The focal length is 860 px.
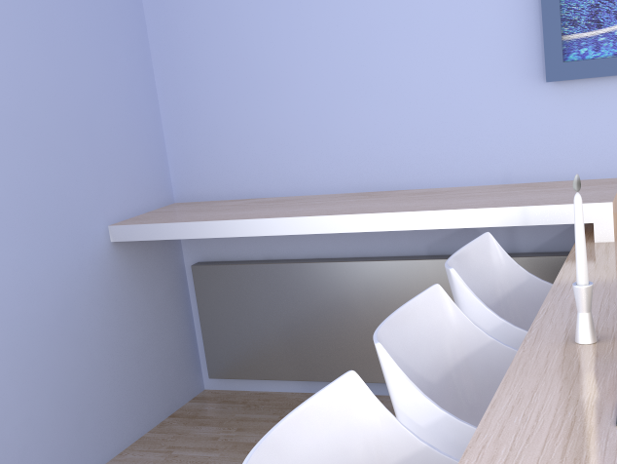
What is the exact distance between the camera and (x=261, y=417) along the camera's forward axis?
345cm

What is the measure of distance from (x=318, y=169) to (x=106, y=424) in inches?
49.2

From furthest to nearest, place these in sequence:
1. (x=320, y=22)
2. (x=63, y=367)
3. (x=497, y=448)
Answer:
(x=320, y=22) → (x=63, y=367) → (x=497, y=448)

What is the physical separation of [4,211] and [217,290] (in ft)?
3.39

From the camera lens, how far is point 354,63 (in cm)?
325

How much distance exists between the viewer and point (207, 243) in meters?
3.68

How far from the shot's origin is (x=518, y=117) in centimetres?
304

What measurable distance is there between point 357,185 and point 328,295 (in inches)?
17.7

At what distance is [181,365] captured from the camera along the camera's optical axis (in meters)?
3.69

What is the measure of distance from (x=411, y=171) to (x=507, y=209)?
0.65 m

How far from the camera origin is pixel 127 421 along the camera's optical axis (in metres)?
3.35

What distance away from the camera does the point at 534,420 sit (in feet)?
4.60

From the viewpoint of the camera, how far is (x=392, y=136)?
10.6ft

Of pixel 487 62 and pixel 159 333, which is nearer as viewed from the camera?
pixel 487 62

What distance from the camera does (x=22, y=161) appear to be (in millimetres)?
2907

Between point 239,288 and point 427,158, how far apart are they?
0.95 m

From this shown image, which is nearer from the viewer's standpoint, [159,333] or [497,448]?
[497,448]

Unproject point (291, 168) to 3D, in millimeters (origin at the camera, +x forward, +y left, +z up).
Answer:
(3445, 66, 252)

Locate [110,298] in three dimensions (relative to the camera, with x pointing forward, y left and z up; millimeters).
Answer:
(3284, 738, -250)

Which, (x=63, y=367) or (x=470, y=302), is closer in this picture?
(x=470, y=302)

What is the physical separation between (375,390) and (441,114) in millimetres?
1156

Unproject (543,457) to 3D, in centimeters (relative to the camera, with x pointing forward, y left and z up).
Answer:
(127, -35, -34)

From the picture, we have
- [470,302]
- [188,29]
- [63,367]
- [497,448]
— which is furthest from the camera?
[188,29]
